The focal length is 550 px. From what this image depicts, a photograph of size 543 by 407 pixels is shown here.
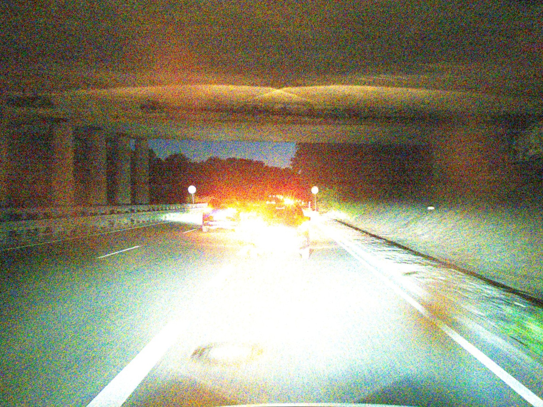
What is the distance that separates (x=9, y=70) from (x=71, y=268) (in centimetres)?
779

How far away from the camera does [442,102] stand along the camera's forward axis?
80.8 ft

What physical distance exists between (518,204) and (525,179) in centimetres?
410

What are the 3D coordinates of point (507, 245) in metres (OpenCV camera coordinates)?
(6.95, 1.19, 15.90)

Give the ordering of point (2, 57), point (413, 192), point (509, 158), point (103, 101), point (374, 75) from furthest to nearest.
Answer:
point (413, 192)
point (509, 158)
point (103, 101)
point (374, 75)
point (2, 57)

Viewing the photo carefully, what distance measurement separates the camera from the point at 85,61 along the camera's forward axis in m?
15.9

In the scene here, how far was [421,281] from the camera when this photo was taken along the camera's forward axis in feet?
33.8

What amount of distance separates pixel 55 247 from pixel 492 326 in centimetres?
1527

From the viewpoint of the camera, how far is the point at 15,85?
20392 millimetres

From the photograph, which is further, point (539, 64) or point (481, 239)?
point (481, 239)

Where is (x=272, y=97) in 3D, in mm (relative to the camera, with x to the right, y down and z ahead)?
(21, -4271, 23171)

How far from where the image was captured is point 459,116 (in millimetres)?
31306

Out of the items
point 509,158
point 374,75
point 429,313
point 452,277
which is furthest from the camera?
point 509,158

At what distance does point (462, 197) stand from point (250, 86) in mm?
13309

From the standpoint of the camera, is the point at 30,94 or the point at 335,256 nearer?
the point at 335,256

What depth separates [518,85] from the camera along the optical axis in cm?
1955

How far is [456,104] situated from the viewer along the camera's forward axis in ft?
82.7

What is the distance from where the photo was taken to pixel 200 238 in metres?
23.3

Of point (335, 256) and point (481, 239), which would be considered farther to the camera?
point (481, 239)

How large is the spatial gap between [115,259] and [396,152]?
46367 millimetres

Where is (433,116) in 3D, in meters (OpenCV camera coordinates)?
(9.22, -4.71, 30.86)

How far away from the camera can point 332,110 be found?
1139 inches

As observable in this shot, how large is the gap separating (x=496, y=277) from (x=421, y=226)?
14.3 m
